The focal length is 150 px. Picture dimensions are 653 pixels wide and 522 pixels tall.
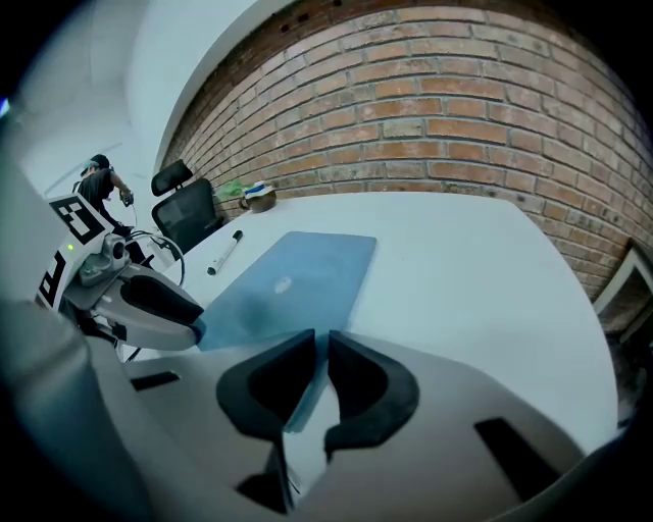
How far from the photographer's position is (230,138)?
0.598m

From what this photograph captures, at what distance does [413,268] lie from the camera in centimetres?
15.5

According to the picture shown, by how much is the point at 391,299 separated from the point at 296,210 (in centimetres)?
33.6

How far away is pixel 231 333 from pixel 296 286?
8.5cm

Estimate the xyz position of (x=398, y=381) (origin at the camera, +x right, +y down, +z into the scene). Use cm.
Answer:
(2.9, 4.9, 4.7)

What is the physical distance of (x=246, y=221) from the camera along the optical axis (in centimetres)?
43.6

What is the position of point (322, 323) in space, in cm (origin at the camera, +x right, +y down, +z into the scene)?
(-0.1, 5.9, 12.9)

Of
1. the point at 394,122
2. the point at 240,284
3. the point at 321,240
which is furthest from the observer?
the point at 394,122

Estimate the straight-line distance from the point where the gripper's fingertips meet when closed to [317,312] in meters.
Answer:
0.031

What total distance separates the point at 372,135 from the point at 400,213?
1.005 feet

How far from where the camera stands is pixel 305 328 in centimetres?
12.8

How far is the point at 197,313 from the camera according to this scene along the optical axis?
146 millimetres

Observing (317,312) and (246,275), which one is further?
(246,275)

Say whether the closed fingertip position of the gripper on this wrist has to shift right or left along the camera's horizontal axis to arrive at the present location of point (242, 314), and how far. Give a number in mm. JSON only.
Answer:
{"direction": "left", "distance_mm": 79}

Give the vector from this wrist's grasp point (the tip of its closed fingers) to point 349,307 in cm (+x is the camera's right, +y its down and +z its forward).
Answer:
(3.0, -0.6, 3.0)

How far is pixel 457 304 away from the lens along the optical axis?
10.9 centimetres

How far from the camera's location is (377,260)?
0.180 meters

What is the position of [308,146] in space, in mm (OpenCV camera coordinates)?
(-55, -398, 486)

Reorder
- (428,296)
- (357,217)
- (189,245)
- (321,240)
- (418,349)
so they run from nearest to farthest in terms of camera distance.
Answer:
(418,349)
(428,296)
(321,240)
(357,217)
(189,245)

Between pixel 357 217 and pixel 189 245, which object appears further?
pixel 189 245

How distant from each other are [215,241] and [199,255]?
6.3 centimetres

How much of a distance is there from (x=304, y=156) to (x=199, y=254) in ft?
1.582

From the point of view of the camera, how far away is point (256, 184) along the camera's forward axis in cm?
42.9

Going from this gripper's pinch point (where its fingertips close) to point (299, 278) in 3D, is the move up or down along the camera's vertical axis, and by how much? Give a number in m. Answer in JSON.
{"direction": "up", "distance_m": 0.029}

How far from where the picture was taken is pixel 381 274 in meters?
0.161

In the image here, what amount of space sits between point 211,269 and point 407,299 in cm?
29.2

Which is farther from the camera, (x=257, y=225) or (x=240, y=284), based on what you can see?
(x=257, y=225)
